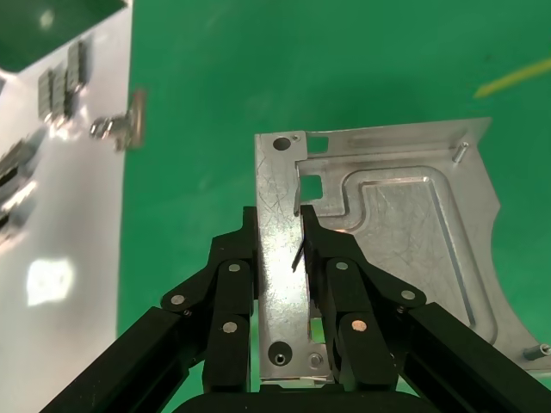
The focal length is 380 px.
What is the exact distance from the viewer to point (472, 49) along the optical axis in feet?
0.856

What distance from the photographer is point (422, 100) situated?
26.1 centimetres

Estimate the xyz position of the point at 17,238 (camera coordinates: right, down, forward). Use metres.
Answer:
(-0.348, 0.044, 0.481)

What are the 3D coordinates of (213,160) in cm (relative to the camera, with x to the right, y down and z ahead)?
(-5.1, -3.8, 30.9)

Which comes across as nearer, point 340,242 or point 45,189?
point 340,242

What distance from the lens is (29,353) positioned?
16.09 inches

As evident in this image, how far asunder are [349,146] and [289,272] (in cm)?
8.0

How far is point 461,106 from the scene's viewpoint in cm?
25.0

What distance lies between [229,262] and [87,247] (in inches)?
14.36

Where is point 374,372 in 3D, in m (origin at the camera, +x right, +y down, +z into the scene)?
(0.022, 0.036, 0.082)

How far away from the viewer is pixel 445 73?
0.859 feet

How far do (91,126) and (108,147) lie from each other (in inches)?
2.51

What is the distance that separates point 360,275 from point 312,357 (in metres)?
0.037

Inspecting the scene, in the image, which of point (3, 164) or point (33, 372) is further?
point (3, 164)

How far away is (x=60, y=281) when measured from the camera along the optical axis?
423 mm

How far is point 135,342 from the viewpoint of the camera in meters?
0.091

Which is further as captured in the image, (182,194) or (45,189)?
(45,189)

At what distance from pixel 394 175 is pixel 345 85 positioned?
12.2 cm

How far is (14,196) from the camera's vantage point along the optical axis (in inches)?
20.12

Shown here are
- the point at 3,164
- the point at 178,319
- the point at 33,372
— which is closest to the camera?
the point at 178,319

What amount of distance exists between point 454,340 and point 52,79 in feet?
2.199

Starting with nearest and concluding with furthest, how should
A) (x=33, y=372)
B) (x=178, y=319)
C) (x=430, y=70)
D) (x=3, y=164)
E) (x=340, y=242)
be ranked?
(x=178, y=319)
(x=340, y=242)
(x=430, y=70)
(x=33, y=372)
(x=3, y=164)

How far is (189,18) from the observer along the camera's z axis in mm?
385
